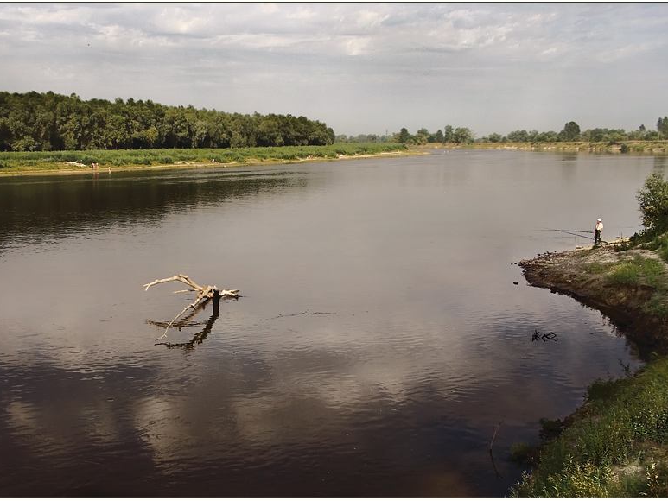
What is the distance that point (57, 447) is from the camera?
65.5 feet

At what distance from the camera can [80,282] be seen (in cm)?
3977

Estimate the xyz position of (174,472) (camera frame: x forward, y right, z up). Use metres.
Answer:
(18.52, -5.11, -7.12)

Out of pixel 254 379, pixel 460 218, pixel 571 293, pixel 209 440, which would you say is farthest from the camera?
pixel 460 218

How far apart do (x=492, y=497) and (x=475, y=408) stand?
205 inches

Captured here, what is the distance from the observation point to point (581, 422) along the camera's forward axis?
1944 cm

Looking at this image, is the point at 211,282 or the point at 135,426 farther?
the point at 211,282

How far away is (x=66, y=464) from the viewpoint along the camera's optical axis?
19091 mm

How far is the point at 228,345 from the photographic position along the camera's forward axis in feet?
93.4

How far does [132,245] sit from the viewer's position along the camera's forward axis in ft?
169

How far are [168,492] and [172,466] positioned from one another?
123 cm

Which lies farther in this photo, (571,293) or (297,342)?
(571,293)

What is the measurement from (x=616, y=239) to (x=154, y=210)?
171 ft

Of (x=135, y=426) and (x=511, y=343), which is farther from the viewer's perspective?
(x=511, y=343)

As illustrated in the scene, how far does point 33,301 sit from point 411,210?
1916 inches

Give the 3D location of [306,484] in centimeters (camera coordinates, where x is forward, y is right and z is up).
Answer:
(1785, -85, -722)

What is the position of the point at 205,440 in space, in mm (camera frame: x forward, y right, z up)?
(20171, -4487, -6643)

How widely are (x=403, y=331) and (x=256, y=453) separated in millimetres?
12701

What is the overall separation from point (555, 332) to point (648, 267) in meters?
7.69

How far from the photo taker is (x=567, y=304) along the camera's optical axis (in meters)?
34.1

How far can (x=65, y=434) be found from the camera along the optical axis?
2078cm

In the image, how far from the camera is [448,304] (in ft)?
113

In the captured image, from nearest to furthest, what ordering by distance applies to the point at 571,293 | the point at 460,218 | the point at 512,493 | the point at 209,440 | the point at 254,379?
the point at 512,493
the point at 209,440
the point at 254,379
the point at 571,293
the point at 460,218
